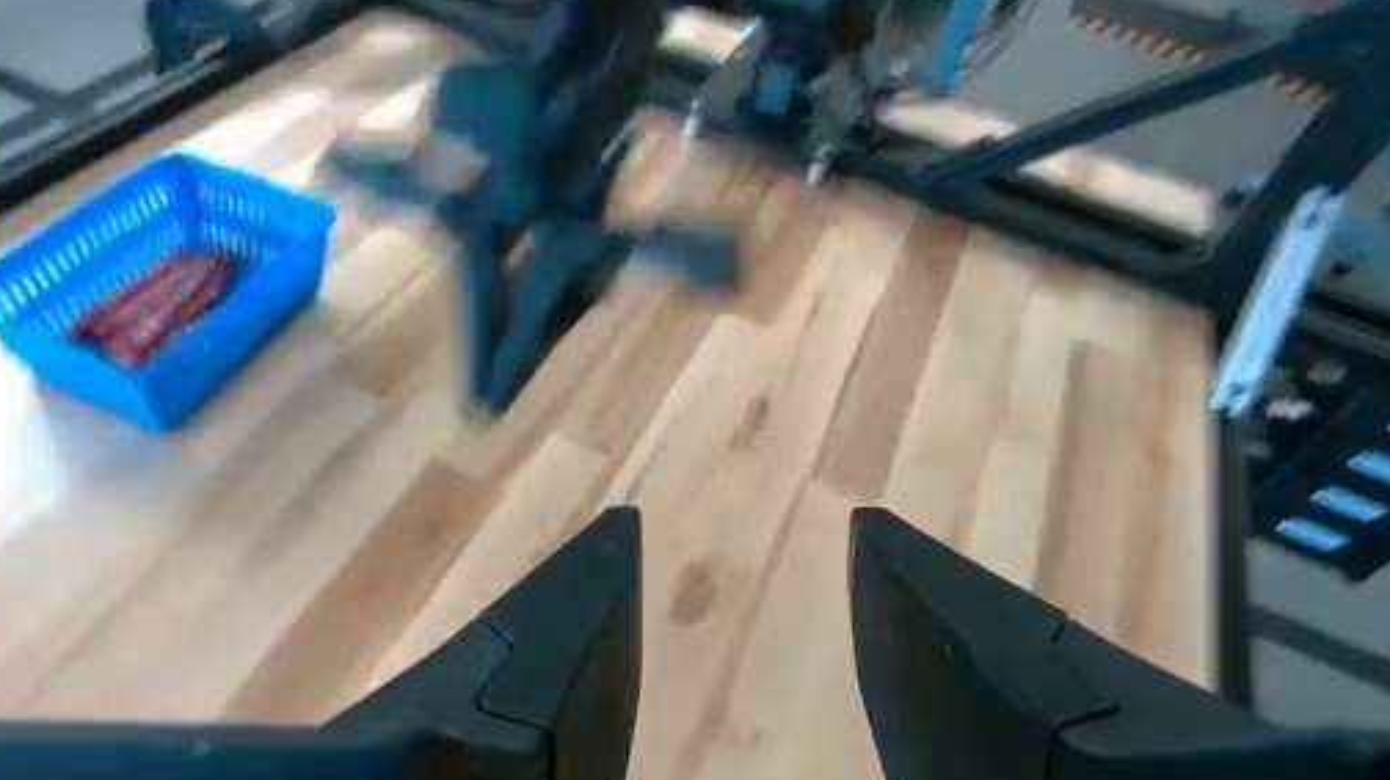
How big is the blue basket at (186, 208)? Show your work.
Actual size ≈ 15.1 cm
Edge pixels: (48, 378), (256, 180)
Apparent size = sqrt((256 - 48)^2 + (378 - 180)^2) = 287 px
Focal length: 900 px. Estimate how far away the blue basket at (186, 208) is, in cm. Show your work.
Distance = focal length * actual size / apparent size = 900 * 15.1 / 287 = 47.4 cm
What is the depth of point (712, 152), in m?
0.704
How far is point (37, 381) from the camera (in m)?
0.456
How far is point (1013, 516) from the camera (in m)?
0.497
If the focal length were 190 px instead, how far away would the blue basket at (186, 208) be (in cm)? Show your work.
Distance = focal length * actual size / apparent size = 190 * 15.1 / 287 = 10.0 cm
